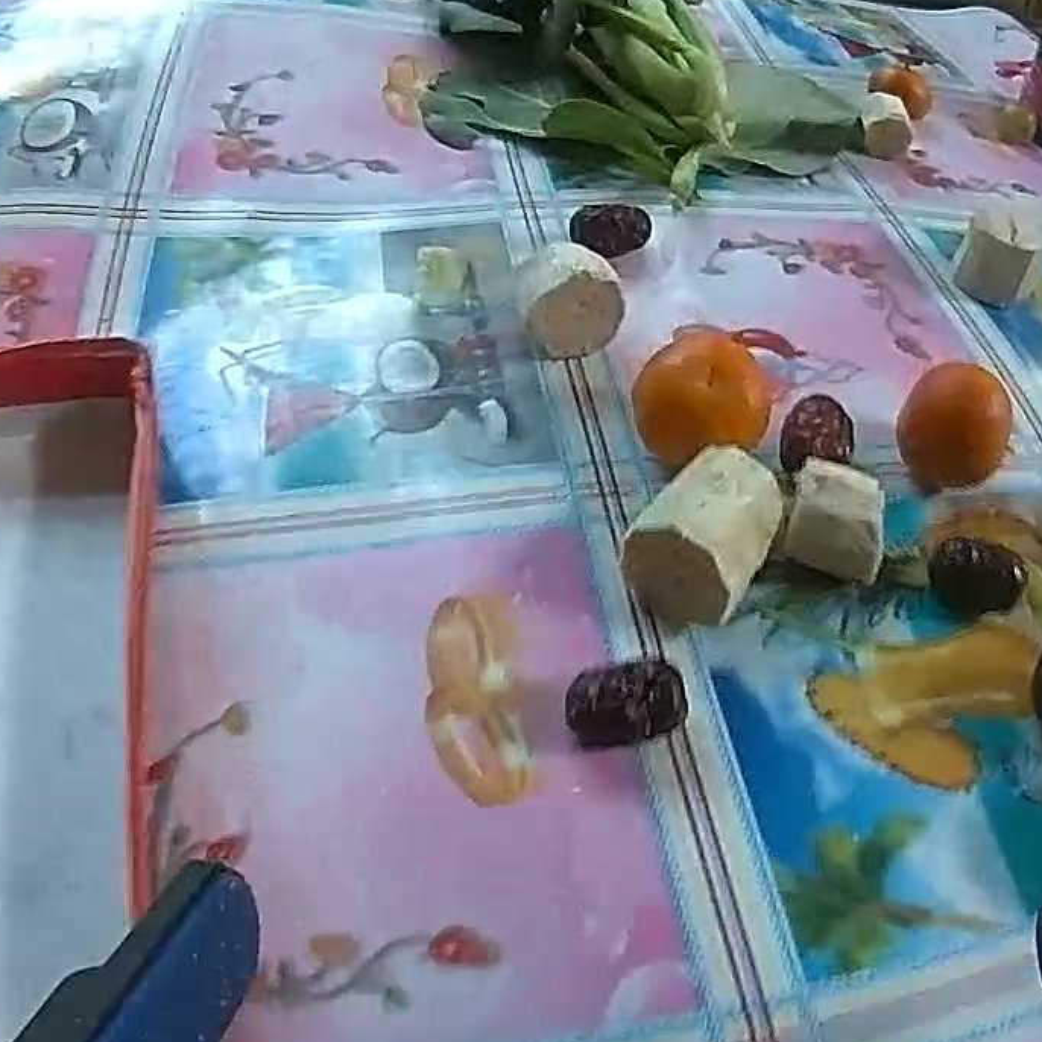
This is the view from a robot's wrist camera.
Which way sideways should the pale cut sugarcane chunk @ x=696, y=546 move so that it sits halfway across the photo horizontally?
Left
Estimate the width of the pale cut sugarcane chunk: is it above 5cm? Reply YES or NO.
NO
